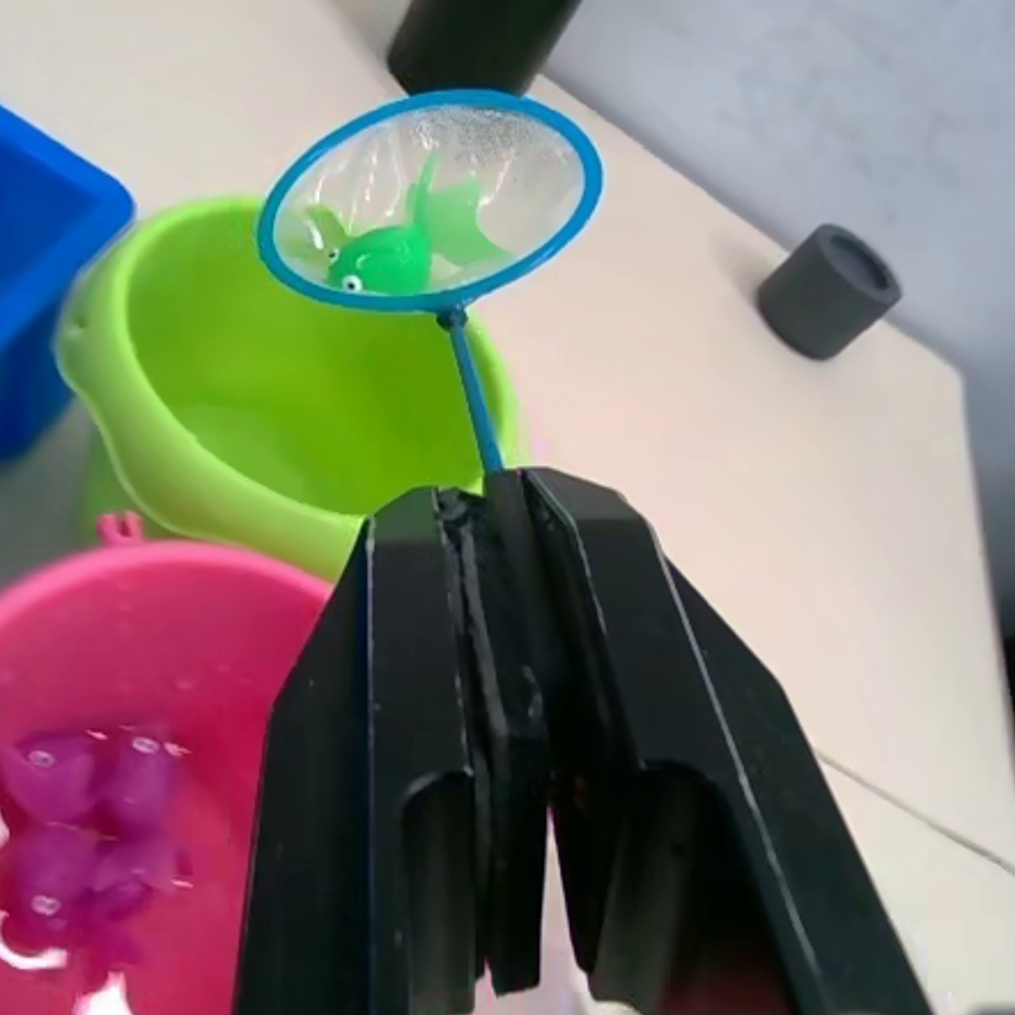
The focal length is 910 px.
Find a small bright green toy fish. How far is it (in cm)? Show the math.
Position in the image: (391, 258)
Opposite edges: (331, 264), (479, 202)
Span in the image = √((479 − 331)² + (264 − 202)²) = 160 px
Physical span ≈ 3.6 cm
Distance = focal length × physical span ÷ span in the image = 910 × 3.6 ÷ 160 = 20.5 cm
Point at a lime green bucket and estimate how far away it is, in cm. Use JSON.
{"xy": [262, 414], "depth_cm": 29.7}
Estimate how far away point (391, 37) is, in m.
0.584
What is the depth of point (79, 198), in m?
0.259
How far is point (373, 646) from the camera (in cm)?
6.4
